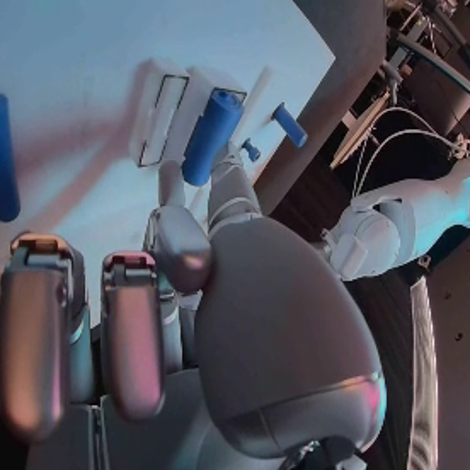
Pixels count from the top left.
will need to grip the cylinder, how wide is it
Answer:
0.9 in
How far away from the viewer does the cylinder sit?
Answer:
5.9 in
